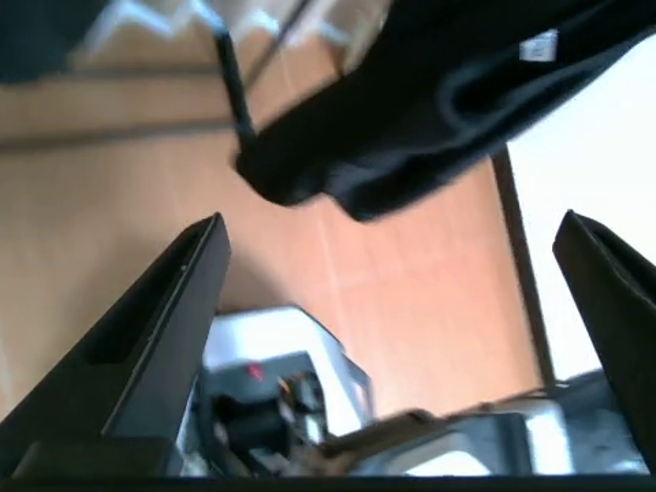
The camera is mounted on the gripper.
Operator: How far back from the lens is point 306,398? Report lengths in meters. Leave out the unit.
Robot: 1.097
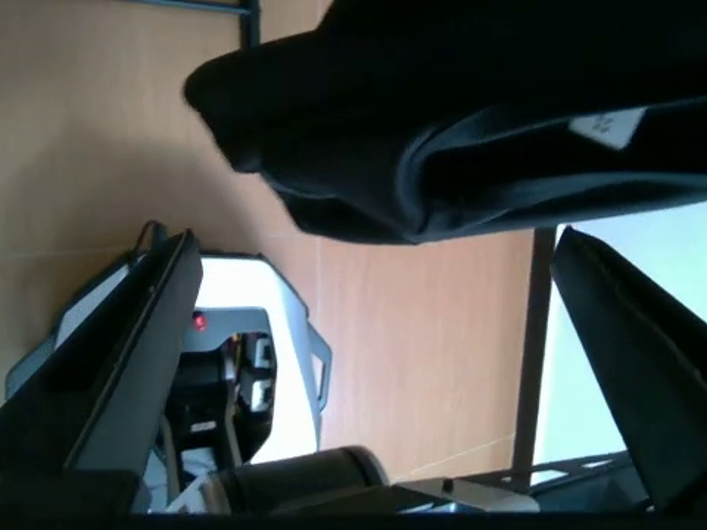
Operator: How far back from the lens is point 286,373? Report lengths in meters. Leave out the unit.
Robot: 1.023
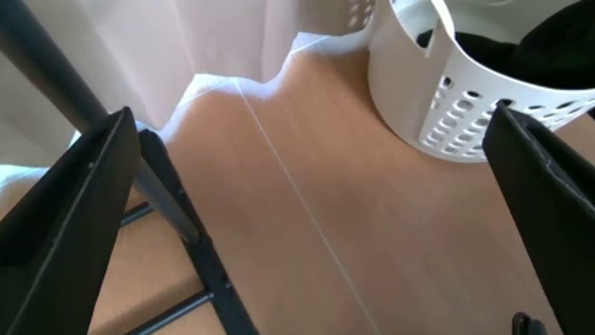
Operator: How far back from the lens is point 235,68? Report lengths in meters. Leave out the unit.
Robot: 0.786
